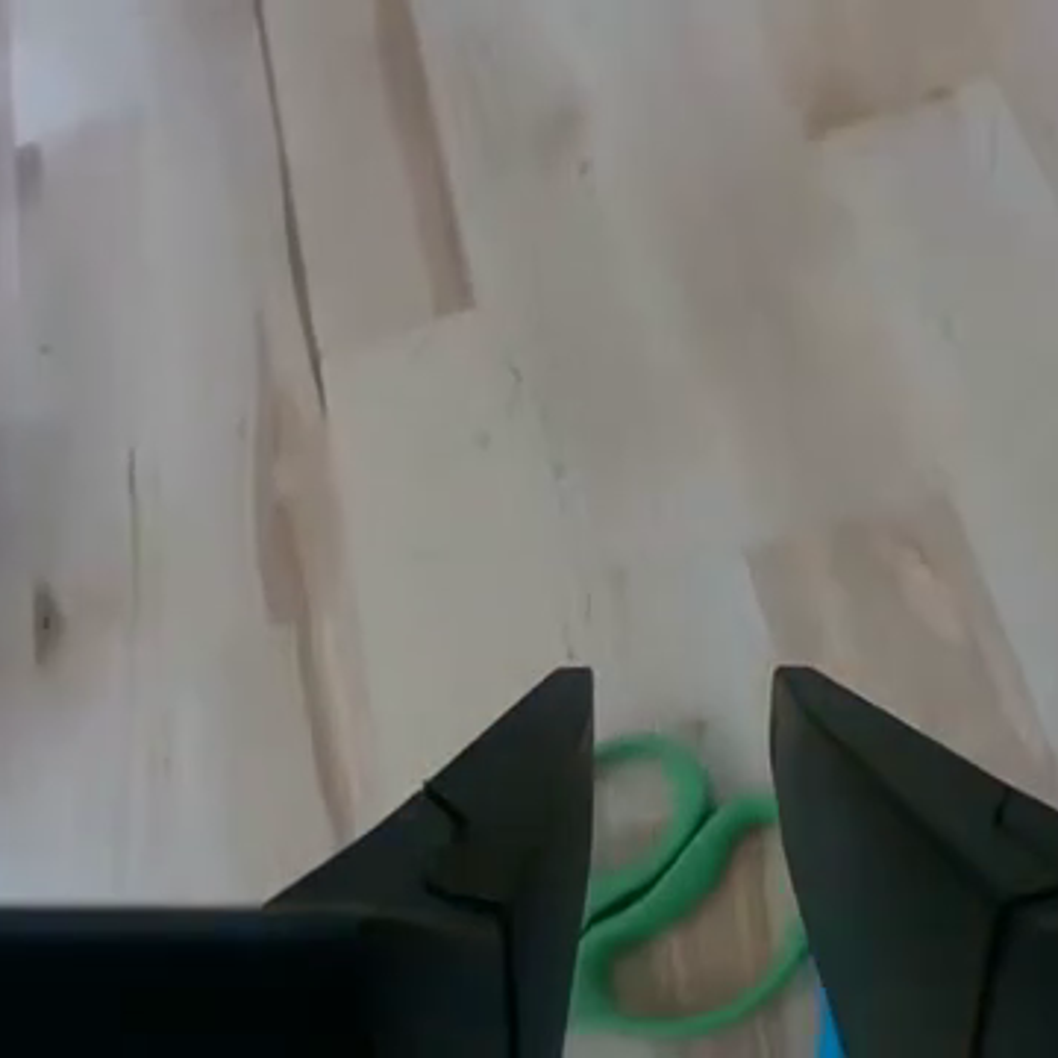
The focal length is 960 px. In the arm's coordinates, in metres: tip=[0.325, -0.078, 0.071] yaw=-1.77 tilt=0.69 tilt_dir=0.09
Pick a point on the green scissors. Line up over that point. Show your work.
Green scissors: pixel (639, 897)
Where the gripper would land: (750, 762)
Offset right in the picture ≈ -0.022 m
Offset up in the picture ≈ -0.026 m
Picture right, in the arm's axes = (cos(yaw), sin(yaw)) = (cos(-1.77), sin(-1.77)) = (-0.198, -0.980)
Picture up, in the arm's axes = (-sin(yaw), cos(yaw)) = (0.980, -0.198)
Move = offset right × picture right + offset up × picture up = -0.022 × (-0.198, -0.980) + (-0.026) × (0.980, -0.198) = (-0.021, 0.027) m
Goal = tip + move = (0.325, -0.078) + (-0.021, 0.027) = (0.304, -0.051) m
Length of the move = √((-0.021)² + 0.027²) = 0.034 m
Lined up before the move (within 0.02 m)? 0.034 ≥ 0.02, so no
